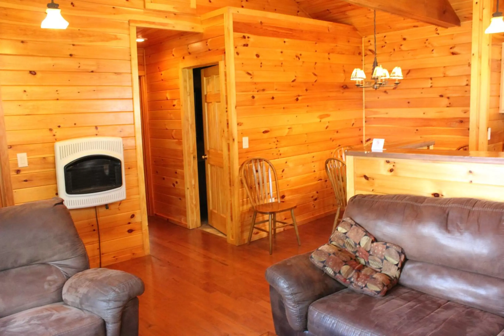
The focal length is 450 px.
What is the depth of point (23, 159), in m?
3.658
